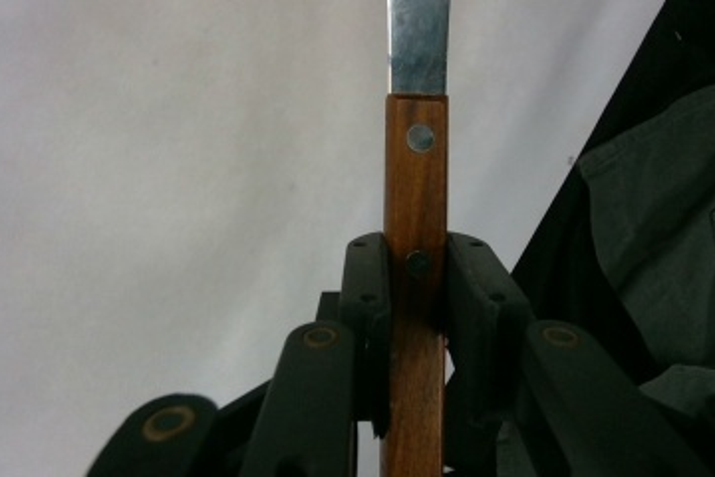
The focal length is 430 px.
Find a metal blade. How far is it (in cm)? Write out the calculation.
Pixel: (424, 24)
Opposite edges: (390, 47), (445, 47)
Span in pixels = 445 - 390 = 55 px
Real span ~ 1.1 cm
Depth = focal length * real span / span in pixels = 430 * 1.1 / 55 = 8.6 cm
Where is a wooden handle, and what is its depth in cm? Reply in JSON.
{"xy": [416, 114], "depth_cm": 7.9}
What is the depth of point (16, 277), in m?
0.134
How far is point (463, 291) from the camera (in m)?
0.079
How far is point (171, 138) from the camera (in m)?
0.138
